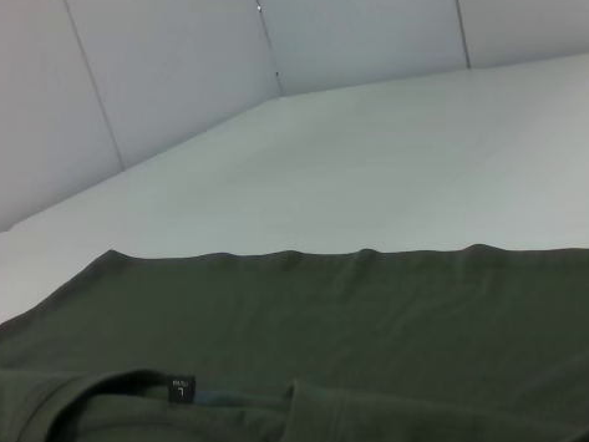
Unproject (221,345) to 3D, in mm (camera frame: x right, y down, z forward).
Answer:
(-47, 80, 488)

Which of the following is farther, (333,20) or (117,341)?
(333,20)

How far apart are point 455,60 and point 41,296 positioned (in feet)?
2.413

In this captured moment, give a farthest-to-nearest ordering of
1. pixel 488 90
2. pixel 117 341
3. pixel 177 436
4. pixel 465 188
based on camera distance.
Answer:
pixel 488 90
pixel 465 188
pixel 117 341
pixel 177 436

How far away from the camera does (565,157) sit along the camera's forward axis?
66.3cm

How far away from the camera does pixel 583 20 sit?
100.7 centimetres

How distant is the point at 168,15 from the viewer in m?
1.200

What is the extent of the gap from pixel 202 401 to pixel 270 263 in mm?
199

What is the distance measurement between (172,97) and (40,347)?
0.708m

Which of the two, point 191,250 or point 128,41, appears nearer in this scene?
point 191,250

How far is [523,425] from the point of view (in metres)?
0.331

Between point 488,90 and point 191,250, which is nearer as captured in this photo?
point 191,250

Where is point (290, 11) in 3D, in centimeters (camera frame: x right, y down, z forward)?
(-0.6, -36.4, 130.1)

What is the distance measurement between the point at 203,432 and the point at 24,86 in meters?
0.757

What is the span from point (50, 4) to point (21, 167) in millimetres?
232

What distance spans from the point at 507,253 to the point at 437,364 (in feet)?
0.447

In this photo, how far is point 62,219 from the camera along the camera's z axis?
934 mm

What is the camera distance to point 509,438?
0.325 metres

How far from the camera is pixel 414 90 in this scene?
1.124 metres

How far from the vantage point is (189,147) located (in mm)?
1175

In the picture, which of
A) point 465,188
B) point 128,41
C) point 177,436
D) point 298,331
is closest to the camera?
point 177,436

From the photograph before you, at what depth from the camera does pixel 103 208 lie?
935 mm

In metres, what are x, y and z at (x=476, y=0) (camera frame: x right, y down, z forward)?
(0.262, -0.319, 1.085)
